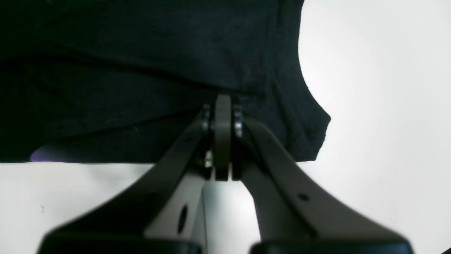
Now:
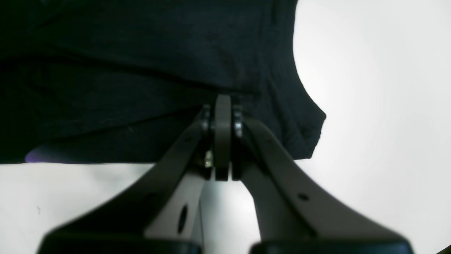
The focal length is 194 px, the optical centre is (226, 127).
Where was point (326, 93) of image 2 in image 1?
[330, 95]
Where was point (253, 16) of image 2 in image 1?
[259, 18]
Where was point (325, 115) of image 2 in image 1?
[329, 117]
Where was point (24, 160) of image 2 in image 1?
[29, 159]
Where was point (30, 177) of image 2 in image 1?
[34, 176]
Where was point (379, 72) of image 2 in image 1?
[383, 75]
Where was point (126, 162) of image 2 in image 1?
[131, 162]
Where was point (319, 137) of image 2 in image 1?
[324, 139]
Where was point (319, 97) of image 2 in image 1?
[323, 99]
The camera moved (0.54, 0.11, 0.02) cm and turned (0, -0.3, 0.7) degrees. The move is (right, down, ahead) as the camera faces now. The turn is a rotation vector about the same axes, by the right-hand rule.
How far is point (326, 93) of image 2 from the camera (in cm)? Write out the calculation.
Match in image 1: (330, 95)
Lens distortion: small
Corrected for the turn = (330, 95) rotated by (0, 0.3, -0.7) degrees = (331, 94)
Disparity in x = 331 − 326 = 5 px, too small to triangulate
Depth ≈ 19.4 cm
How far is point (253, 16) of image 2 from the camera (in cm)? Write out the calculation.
Match in image 1: (259, 18)
Lens distortion: small
Corrected for the turn = (259, 18) rotated by (0, 0.3, -0.7) degrees = (259, 18)
Disparity in x = 259 − 253 = 6 px, too small to triangulate
Depth ≈ 18.8 cm
